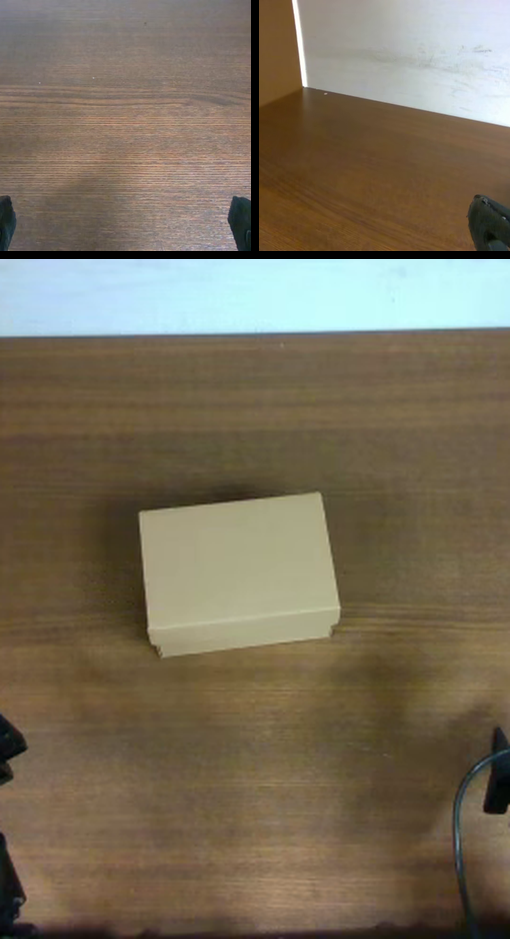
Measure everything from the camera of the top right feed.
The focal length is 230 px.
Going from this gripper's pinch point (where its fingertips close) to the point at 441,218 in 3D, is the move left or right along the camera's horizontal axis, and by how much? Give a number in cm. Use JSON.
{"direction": "right", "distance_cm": 8.8}

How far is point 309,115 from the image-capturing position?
57.6 centimetres

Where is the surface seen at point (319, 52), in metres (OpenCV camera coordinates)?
(-0.204, -0.230, 0.697)

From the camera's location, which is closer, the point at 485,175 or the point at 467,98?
the point at 485,175

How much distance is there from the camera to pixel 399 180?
0.382m

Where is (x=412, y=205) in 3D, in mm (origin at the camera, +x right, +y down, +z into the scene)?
(40, 116, 334)

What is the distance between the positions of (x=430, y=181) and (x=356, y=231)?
0.154 metres

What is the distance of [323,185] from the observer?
0.354 meters

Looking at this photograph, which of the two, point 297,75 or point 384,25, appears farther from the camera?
point 297,75

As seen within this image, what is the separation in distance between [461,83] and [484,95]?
6.2 centimetres

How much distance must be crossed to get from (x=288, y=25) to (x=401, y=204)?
1.978 ft

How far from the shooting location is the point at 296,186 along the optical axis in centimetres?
34.7

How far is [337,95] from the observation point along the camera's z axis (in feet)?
2.350

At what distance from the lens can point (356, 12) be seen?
0.605 meters

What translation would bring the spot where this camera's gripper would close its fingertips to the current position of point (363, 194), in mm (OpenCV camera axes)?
(-21, 71, 250)

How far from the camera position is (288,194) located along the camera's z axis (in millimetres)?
329

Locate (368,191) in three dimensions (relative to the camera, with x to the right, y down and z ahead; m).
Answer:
(-0.026, 0.103, 0.352)

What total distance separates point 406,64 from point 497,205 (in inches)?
22.21

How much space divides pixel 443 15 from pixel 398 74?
0.178 meters

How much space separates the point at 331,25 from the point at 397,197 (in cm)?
52.9

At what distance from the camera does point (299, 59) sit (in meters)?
0.719

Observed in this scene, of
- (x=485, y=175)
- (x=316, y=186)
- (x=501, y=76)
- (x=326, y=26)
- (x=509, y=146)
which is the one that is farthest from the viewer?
(x=326, y=26)

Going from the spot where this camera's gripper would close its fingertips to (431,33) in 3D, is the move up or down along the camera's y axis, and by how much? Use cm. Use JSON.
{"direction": "up", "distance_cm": 25.8}

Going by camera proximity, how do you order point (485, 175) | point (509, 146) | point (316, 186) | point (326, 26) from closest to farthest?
point (316, 186) → point (485, 175) → point (509, 146) → point (326, 26)

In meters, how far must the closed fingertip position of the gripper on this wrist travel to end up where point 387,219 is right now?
0.233

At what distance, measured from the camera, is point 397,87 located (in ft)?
2.139
